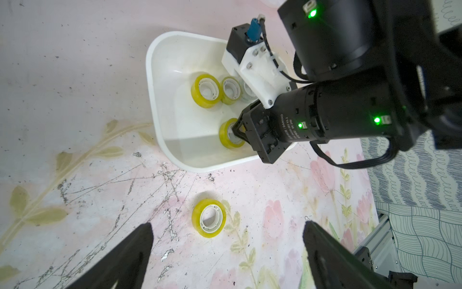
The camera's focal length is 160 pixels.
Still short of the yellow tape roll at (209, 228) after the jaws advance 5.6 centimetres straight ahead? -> Yes.
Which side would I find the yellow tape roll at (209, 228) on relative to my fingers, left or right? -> Left.
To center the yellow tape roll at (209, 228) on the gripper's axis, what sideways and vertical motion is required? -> Left 2.7 centimetres and down 12.4 centimetres.
